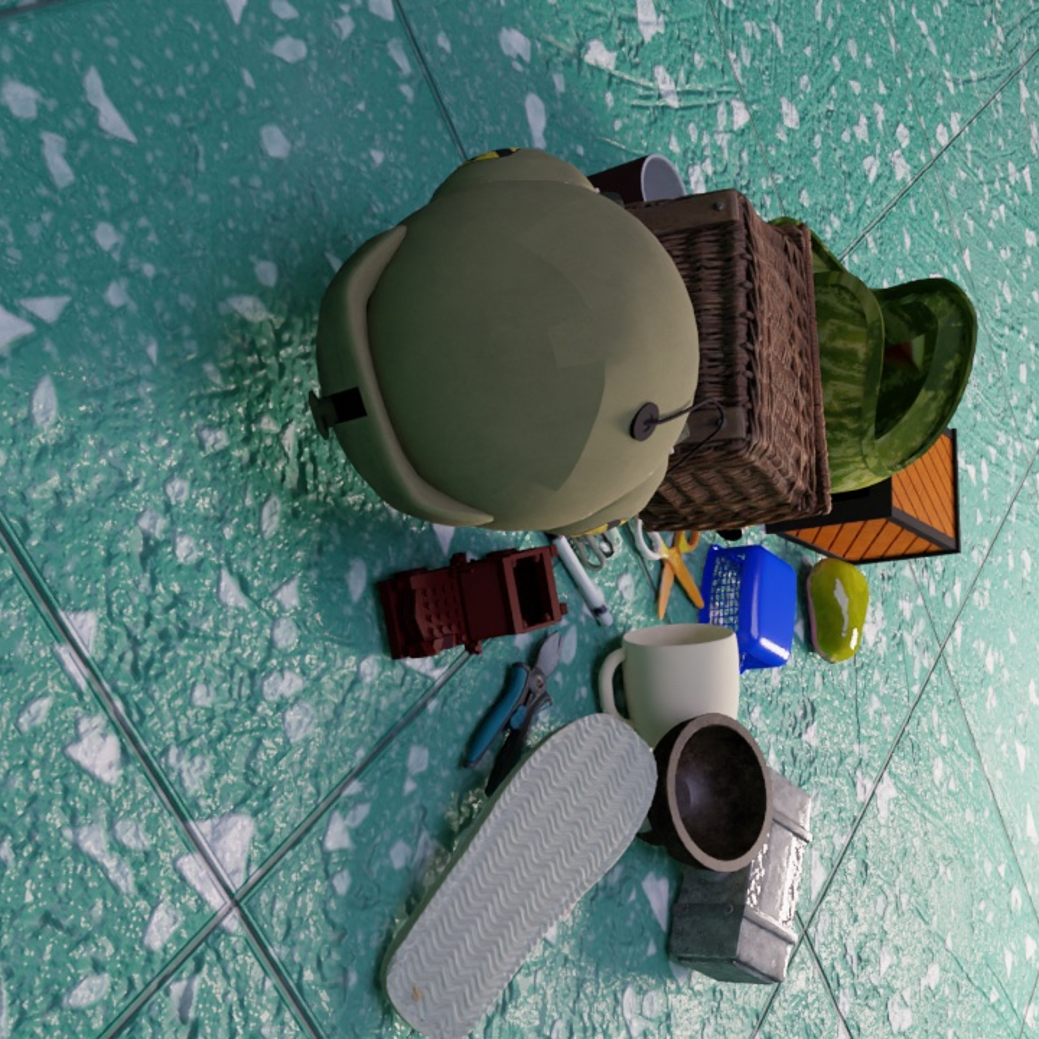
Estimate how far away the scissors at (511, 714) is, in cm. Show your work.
Edge pixels: (559, 650), (484, 790)
Actual span across the line of sight ≈ 12.0 cm
Span in the image = √((559 - 484)² + (790 - 650)²) = 159 px
Focal length ≈ 1320 px
Distance = focal length × actual span / span in the image = 1320 × 12.0 / 159 = 99.6 cm
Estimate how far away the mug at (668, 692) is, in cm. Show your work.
Edge pixels: (597, 684), (740, 684)
Actual span across the line of sight ≈ 12.0 cm
Span in the image = 740 - 597 = 143 px
Distance = focal length × actual span / span in the image = 1320 × 12.0 / 143 = 110.8 cm
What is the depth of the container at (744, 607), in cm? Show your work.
Edge pixels: (746, 545), (746, 671)
Actual span across the line of sight ≈ 12.0 cm
Span in the image = 671 - 545 = 126 px
Distance = focal length × actual span / span in the image = 1320 × 12.0 / 126 = 125.7 cm
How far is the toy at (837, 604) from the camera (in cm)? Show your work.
Edge pixels: (835, 558), (835, 663)
Actual span across the line of sight ≈ 11.2 cm
Span in the image = 663 - 558 = 105 px
Distance = focal length × actual span / span in the image = 1320 × 11.2 / 105 = 140.8 cm
